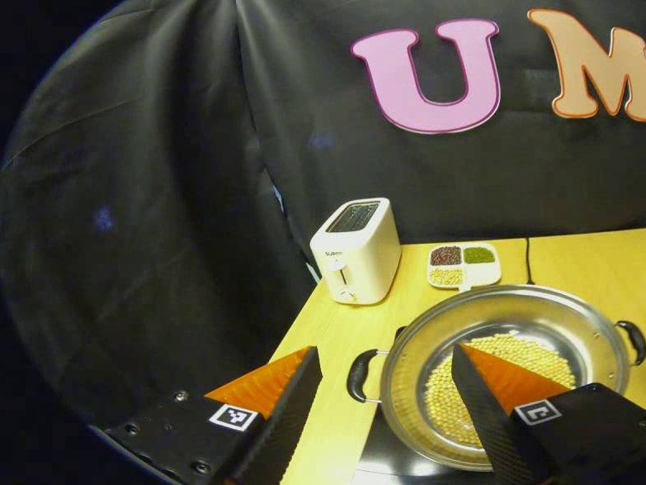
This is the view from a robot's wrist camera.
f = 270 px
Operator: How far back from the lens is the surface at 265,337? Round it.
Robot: The estimated depth of the surface at 265,337 from the camera is 0.73 m.
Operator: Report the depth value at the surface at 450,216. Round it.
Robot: The z-distance from the camera to the surface at 450,216 is 0.57 m.
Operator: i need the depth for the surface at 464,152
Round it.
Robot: The camera is separated from the surface at 464,152 by 0.46 m.
